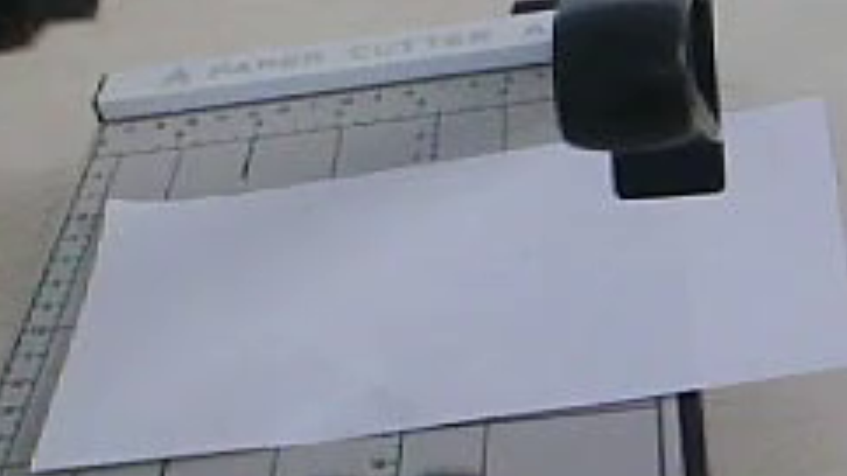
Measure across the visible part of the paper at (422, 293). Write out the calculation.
Physical span: about 20.4 cm
Edge pixels: (71, 346), (840, 232)
Span in pixels = sqrt((840 - 71)^2 + (346 - 232)^2) = 777 px
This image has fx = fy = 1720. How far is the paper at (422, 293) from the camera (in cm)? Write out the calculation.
Depth = focal length * physical span / span in pixels = 1720 * 20.4 / 777 = 45.2 cm
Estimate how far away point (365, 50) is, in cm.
54.9
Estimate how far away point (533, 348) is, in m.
0.42
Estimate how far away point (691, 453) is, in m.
0.38
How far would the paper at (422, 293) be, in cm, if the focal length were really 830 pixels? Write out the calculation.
Depth = focal length * physical span / span in pixels = 830 * 20.4 / 777 = 21.8 cm
